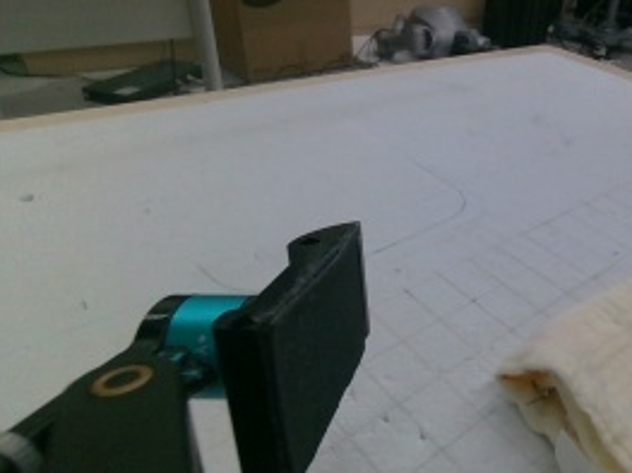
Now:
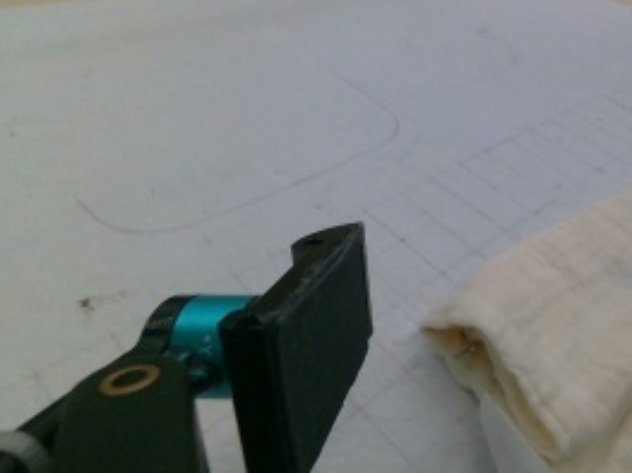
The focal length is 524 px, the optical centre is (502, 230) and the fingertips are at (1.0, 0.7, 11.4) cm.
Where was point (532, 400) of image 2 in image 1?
[605, 438]
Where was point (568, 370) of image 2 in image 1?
out of view
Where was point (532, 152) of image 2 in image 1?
[588, 223]
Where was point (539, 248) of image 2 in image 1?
[602, 306]
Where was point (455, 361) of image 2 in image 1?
[528, 408]
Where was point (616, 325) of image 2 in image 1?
out of view
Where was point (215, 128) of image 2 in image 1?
[306, 205]
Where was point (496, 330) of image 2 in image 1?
[569, 372]
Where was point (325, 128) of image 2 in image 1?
[400, 204]
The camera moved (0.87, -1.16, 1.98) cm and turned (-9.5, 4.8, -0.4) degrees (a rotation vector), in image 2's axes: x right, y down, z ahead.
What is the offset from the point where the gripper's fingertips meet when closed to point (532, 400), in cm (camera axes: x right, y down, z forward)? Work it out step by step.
Same point in image 1: (605, 438)
Lens distortion: small
Without the rotation = (605, 438) rotated by (9.5, -4.8, 0.4) degrees = (555, 341)
Parallax in y = 341 - 400 = -59 px
Pixels from centre = 341 - 230 = 111 px
Depth = (focal length × move down - pixels from centre × move ahead) / parallax = (524 × (-1.16) - 111 × 1.98) / (-59) = (-607.84 - 219.78) / (-59) = -827.62 / (-59) = 14.0 cm
Right of the camera = (x - centre x) × depth / focal length = (532 - 502) × 14.0 / 524 = 0.8 cm
Down from the camera = (y - centre y) × depth / focal length = (400 - 230) × 14.0 / 524 = 4.5 cm
Offset = (right, down, depth) - fingertips = (0.8, 4.5, 14.0) - (1.0, 0.7, 11.4) = (-0.2, 3.8, 2.6) cm
Would the fingertips close on that exact spot? no
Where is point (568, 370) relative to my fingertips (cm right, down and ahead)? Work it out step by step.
Same point in image 1: out of view, so can't triangulate
Depth by eye ≈ 16.3 cm
Right of the camera = (x - centre x) × depth / focal length = (568 - 502) × 16.3 / 524 = 2.1 cm
Down from the camera = (y - centre y) × depth / focal length = (370 - 230) × 16.3 / 524 = 4.4 cm
Offset = (right, down, depth) - fingertips = (2.1, 4.4, 16.3) - (1.0, 0.7, 11.4) = (1.1, 3.7, 4.9) cm
Would the fingertips close on that exact spot? no
